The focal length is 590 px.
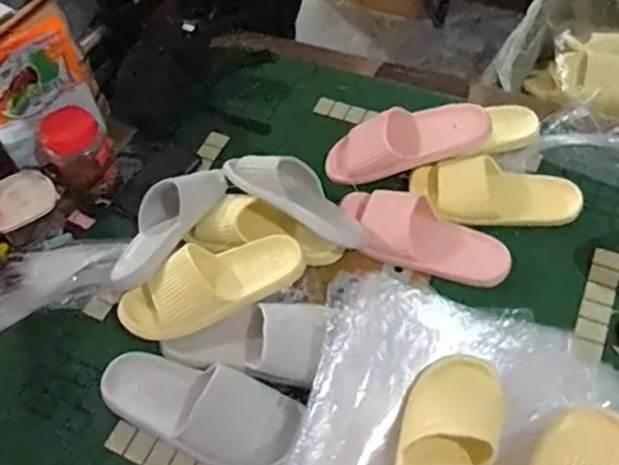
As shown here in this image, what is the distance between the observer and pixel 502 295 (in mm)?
824

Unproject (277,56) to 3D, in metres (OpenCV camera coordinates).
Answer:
(-0.060, -0.331, 1.124)

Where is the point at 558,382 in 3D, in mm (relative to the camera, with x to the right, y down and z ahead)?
(301, 181, 720)

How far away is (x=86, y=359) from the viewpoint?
81.0 centimetres

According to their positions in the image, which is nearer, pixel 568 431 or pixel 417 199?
pixel 568 431

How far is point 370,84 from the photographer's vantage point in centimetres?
107.4

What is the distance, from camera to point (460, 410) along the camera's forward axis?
2.207 feet

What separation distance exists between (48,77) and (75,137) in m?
0.11

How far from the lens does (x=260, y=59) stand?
1122mm

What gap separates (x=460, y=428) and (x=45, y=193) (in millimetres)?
678

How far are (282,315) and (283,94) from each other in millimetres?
468

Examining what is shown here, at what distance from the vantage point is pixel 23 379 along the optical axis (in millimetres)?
803

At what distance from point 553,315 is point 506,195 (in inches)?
7.24

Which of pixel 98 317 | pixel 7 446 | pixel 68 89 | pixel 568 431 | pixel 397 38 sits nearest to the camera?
pixel 568 431

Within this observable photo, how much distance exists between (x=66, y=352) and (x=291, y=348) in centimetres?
32.2

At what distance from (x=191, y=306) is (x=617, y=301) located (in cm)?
57.0

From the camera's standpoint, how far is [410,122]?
91.1 centimetres

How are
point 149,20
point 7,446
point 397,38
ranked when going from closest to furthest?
point 7,446 → point 149,20 → point 397,38

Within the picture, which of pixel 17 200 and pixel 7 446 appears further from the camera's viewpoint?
pixel 17 200

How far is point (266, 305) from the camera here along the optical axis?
0.78 metres

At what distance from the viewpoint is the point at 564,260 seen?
0.85 m

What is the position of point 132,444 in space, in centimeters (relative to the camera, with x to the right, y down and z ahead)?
(-22.4, 26.9, 73.0)

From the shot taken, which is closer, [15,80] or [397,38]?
[15,80]
